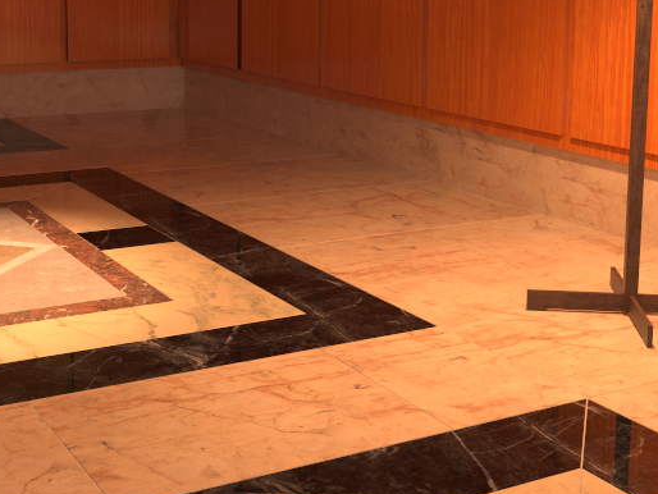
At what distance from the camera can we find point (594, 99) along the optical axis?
357 cm

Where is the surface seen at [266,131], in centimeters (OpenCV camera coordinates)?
(-31, -58, 563)

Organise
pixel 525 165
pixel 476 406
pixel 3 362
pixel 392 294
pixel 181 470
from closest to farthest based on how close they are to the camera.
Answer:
pixel 181 470
pixel 476 406
pixel 3 362
pixel 392 294
pixel 525 165

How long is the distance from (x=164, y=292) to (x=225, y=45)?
308cm

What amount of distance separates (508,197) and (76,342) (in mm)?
1967

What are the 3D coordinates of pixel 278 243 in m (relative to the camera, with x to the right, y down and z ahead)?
(-0.15, -0.01, 3.47)

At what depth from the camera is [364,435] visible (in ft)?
6.97

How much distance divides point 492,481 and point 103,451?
67cm

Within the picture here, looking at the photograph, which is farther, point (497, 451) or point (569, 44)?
point (569, 44)

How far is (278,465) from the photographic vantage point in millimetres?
1999

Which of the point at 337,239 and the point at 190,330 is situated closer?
the point at 190,330

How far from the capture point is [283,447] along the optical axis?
2.07 m

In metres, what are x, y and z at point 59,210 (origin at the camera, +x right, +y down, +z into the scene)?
(-0.92, -0.12, 3.86)

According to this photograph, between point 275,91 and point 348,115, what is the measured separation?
0.68 meters

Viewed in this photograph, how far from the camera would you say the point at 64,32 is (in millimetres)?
6006

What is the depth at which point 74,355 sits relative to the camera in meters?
2.50

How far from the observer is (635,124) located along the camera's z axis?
272cm

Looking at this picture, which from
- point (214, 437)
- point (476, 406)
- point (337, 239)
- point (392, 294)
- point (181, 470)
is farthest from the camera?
point (337, 239)

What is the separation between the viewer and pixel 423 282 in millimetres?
3093

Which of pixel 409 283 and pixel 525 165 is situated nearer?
pixel 409 283

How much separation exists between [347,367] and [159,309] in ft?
1.96

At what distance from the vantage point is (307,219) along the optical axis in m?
3.79

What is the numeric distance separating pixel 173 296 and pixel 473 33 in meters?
1.70
